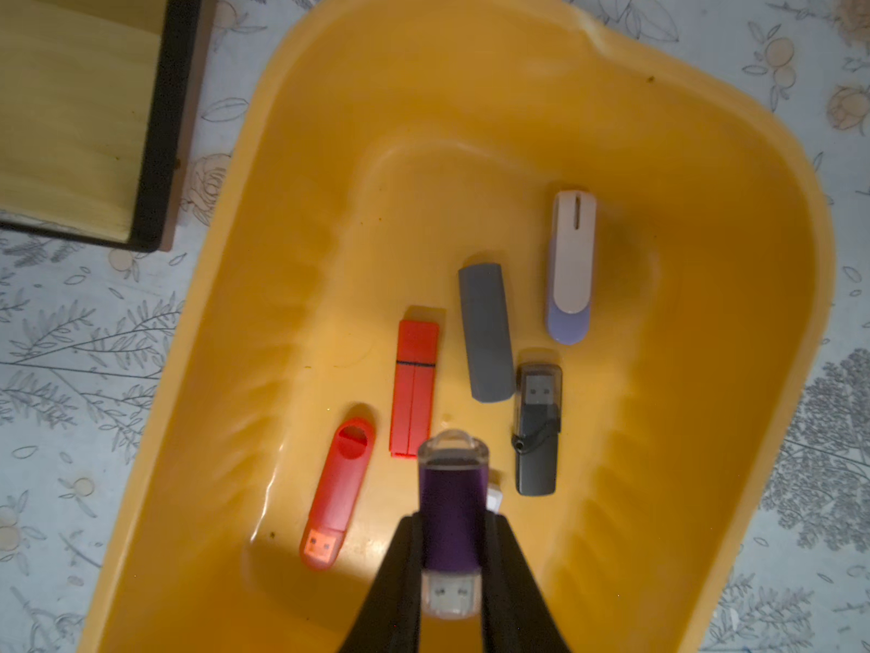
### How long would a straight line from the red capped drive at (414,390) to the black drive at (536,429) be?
Straight line: 5.5 centimetres.

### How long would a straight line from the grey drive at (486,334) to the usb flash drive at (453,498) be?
Straight line: 7.9 centimetres.

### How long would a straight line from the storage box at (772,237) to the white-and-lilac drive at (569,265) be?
Straight line: 6.3 centimetres.

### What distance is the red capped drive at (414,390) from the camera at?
Depth: 15.7 centimetres.

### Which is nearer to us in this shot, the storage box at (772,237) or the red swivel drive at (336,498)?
The storage box is closer to the camera.

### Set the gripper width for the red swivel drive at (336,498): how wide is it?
1.8 centimetres

